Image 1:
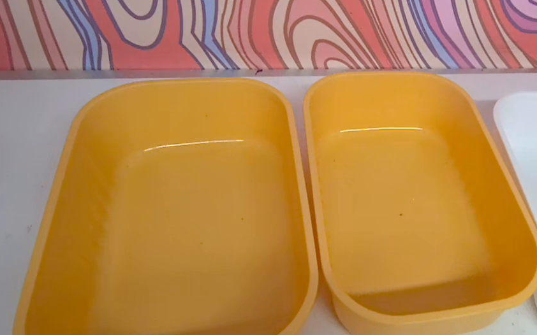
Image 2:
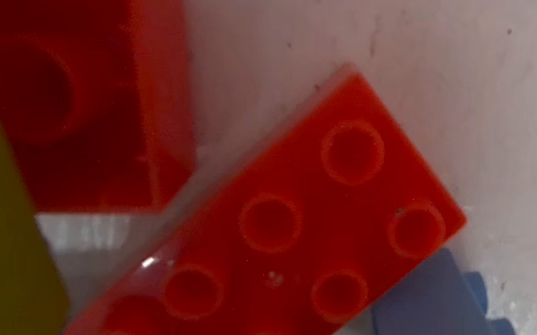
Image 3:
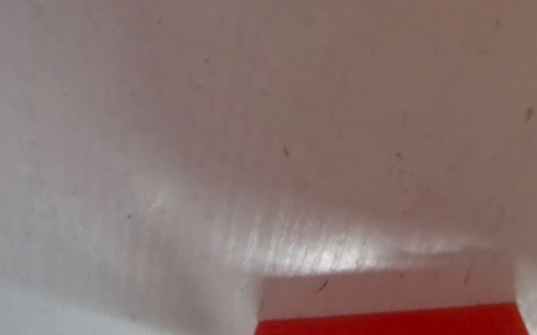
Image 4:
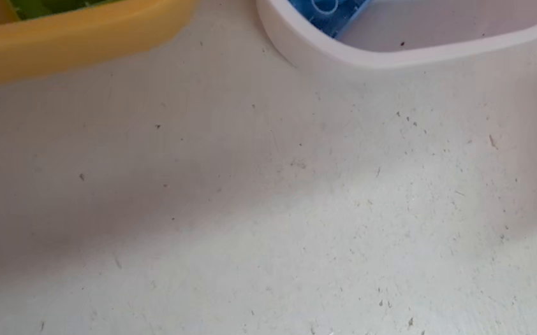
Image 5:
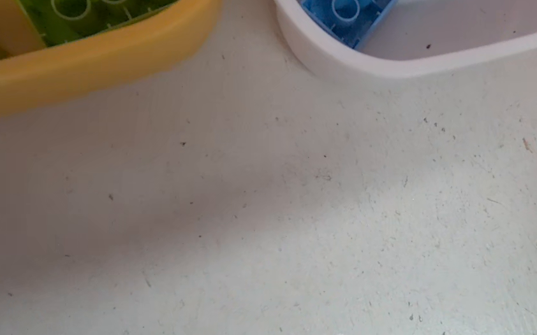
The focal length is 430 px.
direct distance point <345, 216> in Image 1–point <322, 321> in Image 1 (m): 0.092
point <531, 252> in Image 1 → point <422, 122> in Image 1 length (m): 0.194
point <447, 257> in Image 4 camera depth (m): 0.226
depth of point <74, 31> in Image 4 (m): 0.159
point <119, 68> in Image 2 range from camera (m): 0.070
